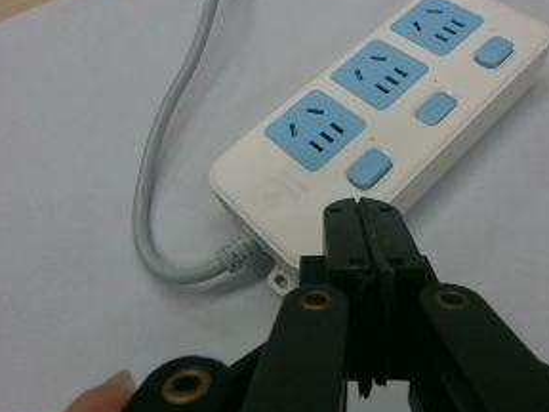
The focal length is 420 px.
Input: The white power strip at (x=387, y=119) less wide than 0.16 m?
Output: yes
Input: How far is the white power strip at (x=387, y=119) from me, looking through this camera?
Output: 18.0 cm
